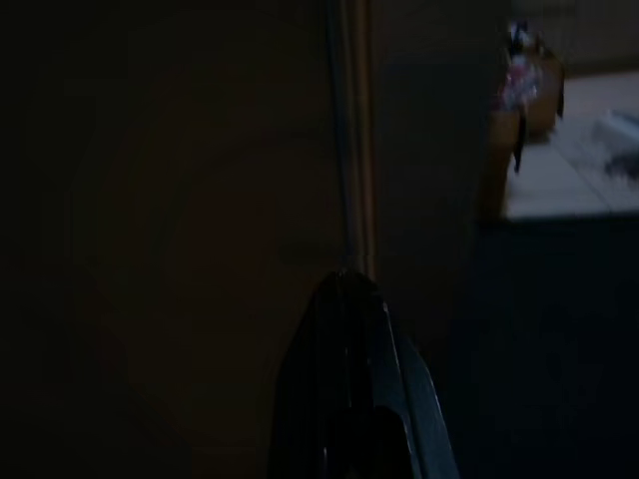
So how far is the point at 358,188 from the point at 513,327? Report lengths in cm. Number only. 94.4
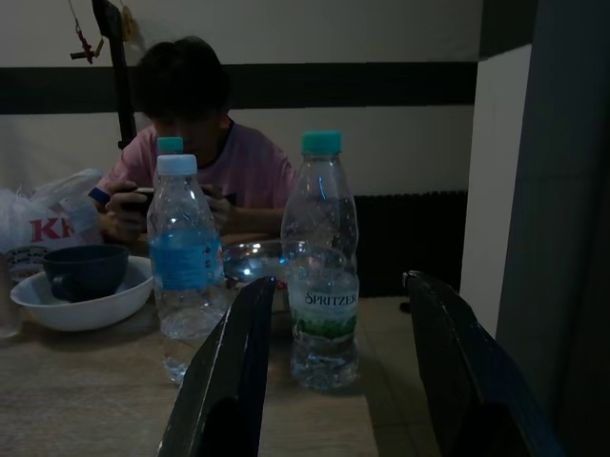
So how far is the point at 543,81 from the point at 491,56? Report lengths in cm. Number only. 12.0
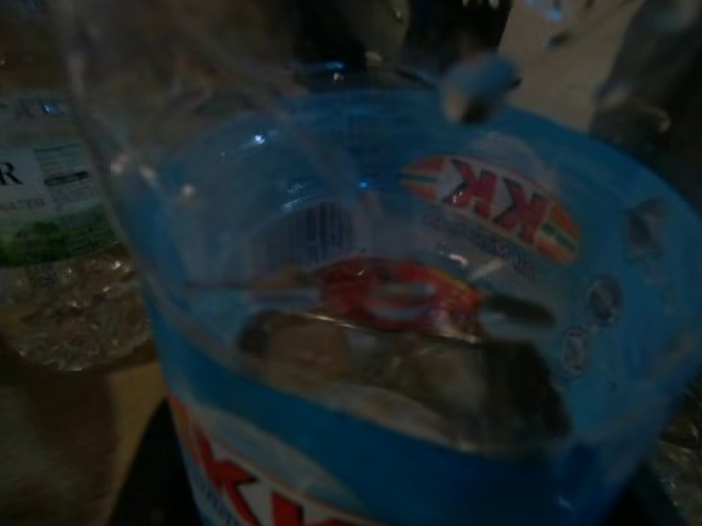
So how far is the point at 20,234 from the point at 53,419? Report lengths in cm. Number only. 6.8
